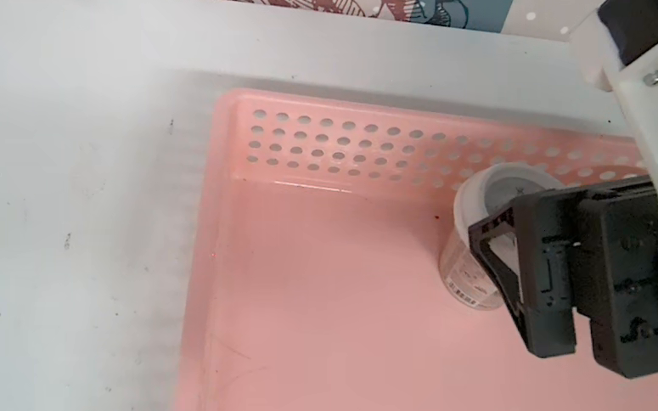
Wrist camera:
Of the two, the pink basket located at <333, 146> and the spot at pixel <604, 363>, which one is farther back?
The pink basket located at <333, 146> is further.
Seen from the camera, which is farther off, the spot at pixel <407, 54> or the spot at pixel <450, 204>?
I think the spot at pixel <407, 54>.
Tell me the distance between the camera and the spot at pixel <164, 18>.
Around 492 millimetres.
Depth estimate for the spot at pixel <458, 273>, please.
398 millimetres or so.
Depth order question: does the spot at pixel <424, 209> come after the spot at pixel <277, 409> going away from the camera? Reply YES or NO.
YES
